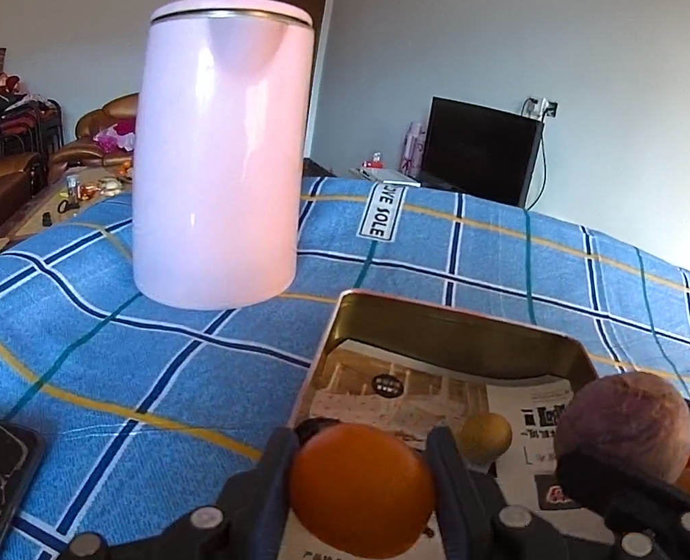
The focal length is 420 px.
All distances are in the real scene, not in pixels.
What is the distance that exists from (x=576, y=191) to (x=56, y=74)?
13.818 feet

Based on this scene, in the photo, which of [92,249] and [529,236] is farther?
[529,236]

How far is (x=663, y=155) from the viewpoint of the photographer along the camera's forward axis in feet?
3.579

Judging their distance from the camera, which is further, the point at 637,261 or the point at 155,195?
the point at 637,261

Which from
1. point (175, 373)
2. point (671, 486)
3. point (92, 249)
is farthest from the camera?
point (92, 249)

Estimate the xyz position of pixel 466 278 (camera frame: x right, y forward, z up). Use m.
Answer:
(0.111, 0.372, 0.002)

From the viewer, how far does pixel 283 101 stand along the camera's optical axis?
10.11 inches

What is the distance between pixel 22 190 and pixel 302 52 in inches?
118.26

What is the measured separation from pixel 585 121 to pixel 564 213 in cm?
40.4

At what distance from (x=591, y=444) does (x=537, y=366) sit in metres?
0.137

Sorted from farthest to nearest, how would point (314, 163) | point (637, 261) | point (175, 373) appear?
1. point (314, 163)
2. point (637, 261)
3. point (175, 373)

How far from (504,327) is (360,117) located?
3.321 meters

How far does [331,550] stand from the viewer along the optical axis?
13.5 centimetres

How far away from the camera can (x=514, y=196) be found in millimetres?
1588

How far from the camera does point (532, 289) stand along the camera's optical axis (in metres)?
0.371

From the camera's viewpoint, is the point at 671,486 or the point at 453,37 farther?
the point at 453,37

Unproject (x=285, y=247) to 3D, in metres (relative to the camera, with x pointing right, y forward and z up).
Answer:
(-0.046, 0.318, 0.026)

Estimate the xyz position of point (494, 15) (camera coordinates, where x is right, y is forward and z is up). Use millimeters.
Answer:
(752, 1762, 1422)

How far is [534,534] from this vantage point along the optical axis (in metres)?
0.063

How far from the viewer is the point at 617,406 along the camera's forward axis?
0.100 meters

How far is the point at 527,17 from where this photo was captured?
156.2 cm

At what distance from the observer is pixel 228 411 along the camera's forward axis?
195 mm

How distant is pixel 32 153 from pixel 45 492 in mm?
3541
